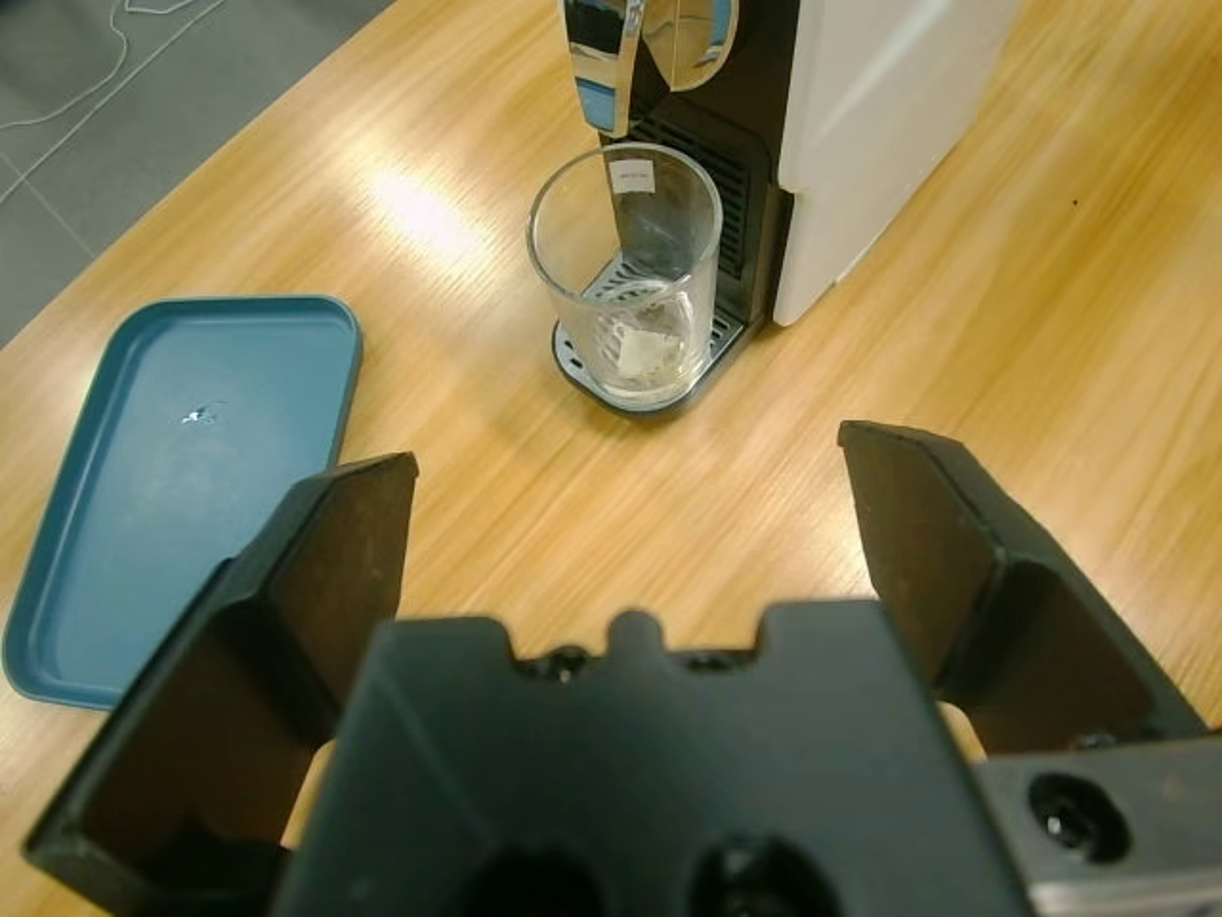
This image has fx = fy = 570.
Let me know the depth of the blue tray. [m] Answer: 0.334 m
